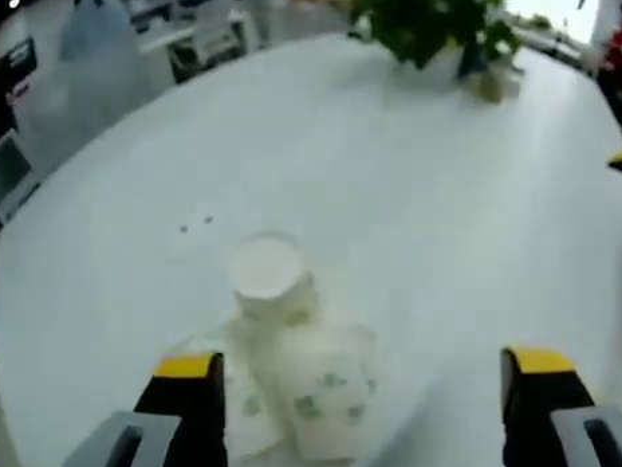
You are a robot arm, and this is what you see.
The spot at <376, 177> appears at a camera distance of 347 millimeters.
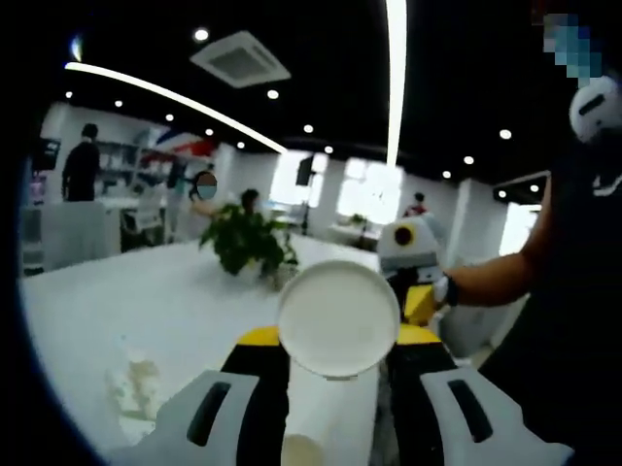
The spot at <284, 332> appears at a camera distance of 85 millimeters.
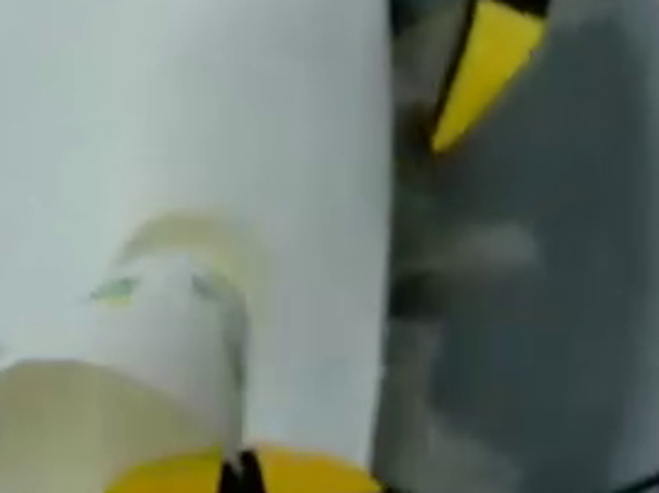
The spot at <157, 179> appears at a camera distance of 291 millimeters.
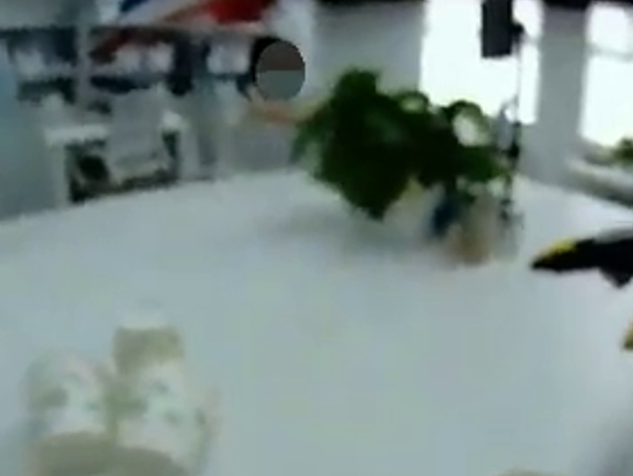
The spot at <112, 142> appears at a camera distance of 2710 millimeters.
